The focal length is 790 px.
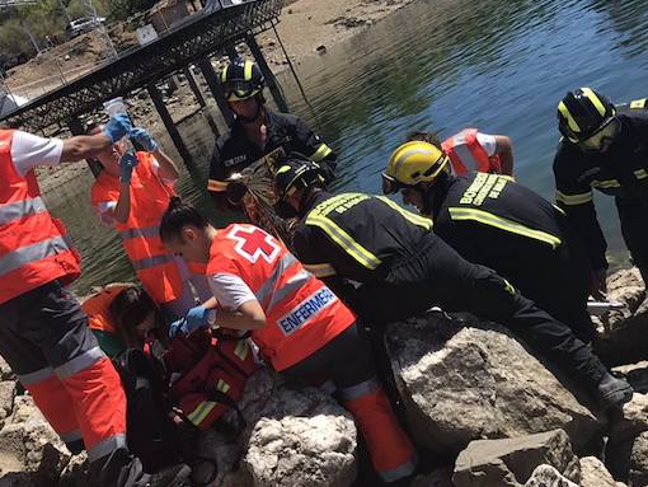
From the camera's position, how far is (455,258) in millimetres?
4612

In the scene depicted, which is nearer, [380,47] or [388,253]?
[388,253]

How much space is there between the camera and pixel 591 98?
5.21 metres

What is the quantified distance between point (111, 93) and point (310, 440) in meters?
30.0

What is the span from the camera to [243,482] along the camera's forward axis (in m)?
4.28

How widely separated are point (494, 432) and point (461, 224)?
1.42 meters

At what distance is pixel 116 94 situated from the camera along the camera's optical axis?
105ft

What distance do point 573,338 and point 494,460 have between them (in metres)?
1.34

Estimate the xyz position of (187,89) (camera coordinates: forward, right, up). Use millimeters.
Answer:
(53580, -9345, 10481)

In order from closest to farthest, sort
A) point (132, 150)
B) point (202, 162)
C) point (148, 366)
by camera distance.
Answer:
point (148, 366) < point (132, 150) < point (202, 162)

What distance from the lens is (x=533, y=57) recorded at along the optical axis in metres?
21.9

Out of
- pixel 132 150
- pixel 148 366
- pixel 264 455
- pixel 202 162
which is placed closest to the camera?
pixel 264 455

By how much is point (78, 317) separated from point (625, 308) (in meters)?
4.30

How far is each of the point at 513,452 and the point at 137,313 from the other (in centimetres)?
288

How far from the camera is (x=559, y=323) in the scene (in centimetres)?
473

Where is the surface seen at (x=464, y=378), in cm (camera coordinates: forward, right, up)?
(424, 74, -72)

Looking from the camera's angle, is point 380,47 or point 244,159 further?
point 380,47

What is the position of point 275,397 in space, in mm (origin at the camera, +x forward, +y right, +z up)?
(4513, -284, -885)

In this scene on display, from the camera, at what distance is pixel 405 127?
20.8m

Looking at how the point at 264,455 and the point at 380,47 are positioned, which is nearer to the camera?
the point at 264,455

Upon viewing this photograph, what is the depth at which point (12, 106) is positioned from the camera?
2804 cm

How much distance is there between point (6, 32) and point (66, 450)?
251 feet

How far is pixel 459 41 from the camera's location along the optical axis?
30817 mm
